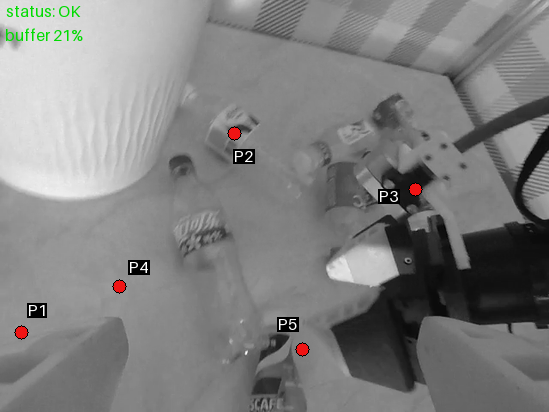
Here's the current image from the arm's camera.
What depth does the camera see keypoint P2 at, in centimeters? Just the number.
44.2
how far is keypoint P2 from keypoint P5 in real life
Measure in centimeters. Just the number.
28.5
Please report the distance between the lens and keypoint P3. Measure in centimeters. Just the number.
18.2
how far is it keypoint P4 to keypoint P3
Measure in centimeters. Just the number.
31.6
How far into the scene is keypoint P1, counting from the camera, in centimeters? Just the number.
31.2
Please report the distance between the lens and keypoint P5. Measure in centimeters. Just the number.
40.9
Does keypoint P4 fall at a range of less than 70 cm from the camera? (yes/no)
yes
